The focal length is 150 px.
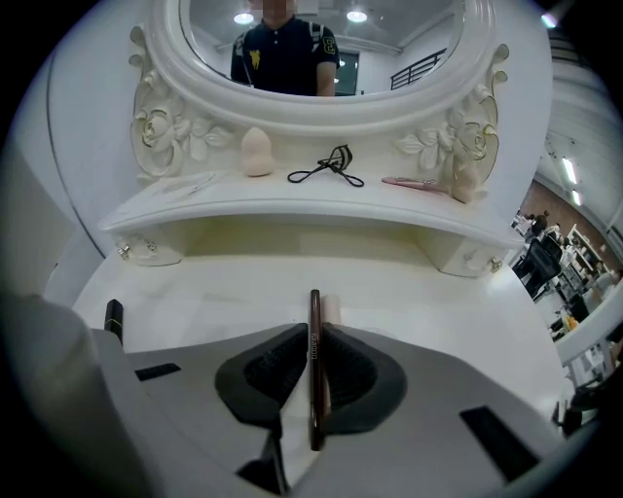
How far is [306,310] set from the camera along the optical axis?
5.66 inches

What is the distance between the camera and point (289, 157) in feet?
0.588

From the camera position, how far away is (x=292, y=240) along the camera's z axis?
0.217 metres

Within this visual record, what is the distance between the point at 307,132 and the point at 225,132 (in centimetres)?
12.2

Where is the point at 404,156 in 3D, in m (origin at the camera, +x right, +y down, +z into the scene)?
(0.137, -0.144, 0.176)

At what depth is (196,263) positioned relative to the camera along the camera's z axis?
0.183 m

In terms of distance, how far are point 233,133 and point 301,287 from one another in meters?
0.232

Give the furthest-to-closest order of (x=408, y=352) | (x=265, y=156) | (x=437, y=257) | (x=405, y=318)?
(x=437, y=257) → (x=265, y=156) → (x=405, y=318) → (x=408, y=352)

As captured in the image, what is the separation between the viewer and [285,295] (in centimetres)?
15.5

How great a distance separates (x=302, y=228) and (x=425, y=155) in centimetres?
23.1

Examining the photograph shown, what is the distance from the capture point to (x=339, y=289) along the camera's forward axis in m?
0.162

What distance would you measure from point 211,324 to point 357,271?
17.7cm

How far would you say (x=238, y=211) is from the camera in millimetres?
118

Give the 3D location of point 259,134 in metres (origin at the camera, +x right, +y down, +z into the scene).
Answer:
(-0.064, -0.141, 0.143)

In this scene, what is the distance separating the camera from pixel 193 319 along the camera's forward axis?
126 mm

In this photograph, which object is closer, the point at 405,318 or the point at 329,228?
the point at 405,318
